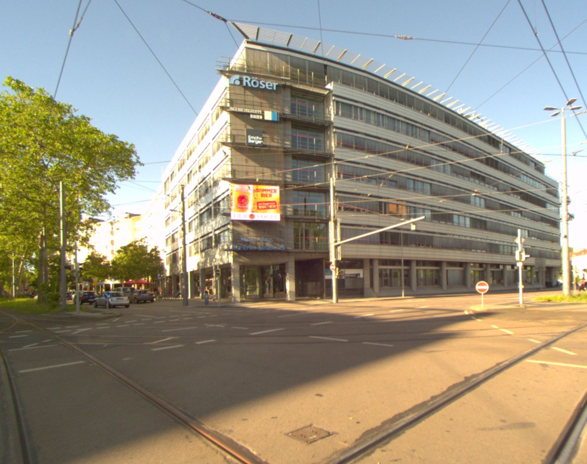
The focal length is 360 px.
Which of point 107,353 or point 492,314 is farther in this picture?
point 492,314

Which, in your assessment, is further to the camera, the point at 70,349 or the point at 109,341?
the point at 109,341

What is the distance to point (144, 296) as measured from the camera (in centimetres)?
4042

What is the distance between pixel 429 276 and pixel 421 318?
30.5 metres

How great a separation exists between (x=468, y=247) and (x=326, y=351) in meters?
44.6

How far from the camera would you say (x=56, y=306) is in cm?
2827

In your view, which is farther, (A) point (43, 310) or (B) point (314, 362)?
(A) point (43, 310)

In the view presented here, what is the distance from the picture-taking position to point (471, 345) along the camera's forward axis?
8.75 metres

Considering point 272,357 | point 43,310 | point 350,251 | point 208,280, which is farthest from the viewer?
point 208,280

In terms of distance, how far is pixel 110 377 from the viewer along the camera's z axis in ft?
23.1

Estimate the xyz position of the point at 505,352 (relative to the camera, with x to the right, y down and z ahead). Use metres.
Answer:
(5.18, 2.87, 7.84)

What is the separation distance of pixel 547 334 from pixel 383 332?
5206mm

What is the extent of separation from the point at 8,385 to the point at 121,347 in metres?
3.94

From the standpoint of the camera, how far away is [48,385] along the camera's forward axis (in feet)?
22.4

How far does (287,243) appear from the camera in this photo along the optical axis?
3568 centimetres

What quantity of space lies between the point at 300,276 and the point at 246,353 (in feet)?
108

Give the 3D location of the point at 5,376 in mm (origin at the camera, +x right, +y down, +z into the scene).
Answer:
(-5781, 2974, 7663)

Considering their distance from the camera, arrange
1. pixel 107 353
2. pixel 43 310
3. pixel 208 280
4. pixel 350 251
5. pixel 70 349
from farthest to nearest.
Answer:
pixel 208 280
pixel 350 251
pixel 43 310
pixel 70 349
pixel 107 353

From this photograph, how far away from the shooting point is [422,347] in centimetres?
890

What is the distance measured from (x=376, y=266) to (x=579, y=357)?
3136 centimetres

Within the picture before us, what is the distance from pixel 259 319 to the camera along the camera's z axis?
1714cm

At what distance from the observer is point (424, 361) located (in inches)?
282

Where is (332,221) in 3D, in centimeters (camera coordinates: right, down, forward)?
(385, -92, 3360)
